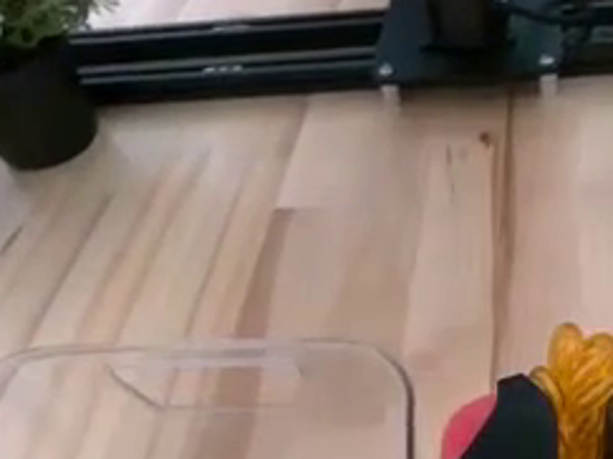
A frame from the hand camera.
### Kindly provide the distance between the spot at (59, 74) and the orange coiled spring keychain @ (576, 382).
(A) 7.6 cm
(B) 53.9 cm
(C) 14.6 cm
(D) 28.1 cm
B

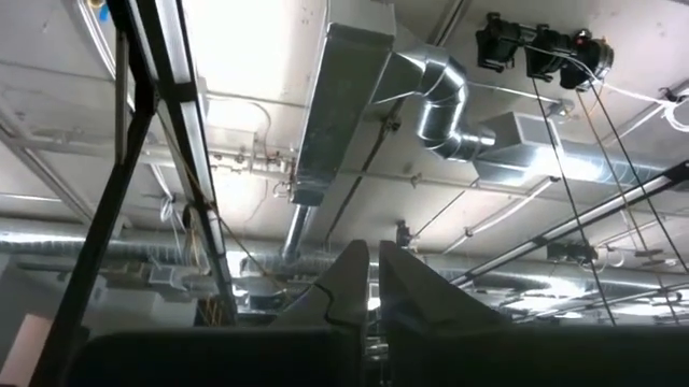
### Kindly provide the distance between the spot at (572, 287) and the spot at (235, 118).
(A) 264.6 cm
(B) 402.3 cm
B

